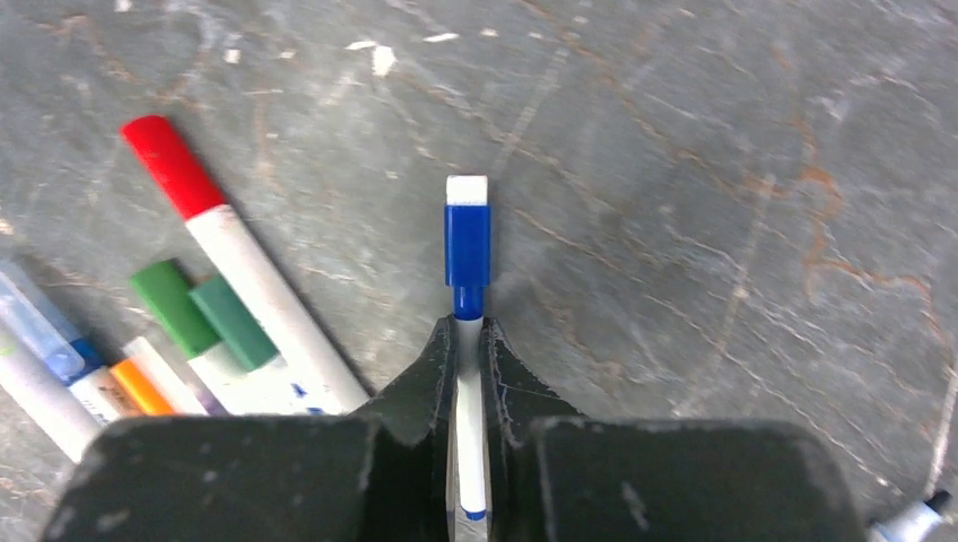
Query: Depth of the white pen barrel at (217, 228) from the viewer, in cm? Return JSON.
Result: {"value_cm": 14.0}
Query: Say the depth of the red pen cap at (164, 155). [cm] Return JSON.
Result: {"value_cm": 13.6}
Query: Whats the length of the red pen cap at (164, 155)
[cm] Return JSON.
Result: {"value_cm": 3.1}
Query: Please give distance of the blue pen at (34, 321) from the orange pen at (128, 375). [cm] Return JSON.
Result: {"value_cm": 3.3}
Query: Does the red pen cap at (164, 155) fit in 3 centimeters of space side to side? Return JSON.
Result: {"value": true}
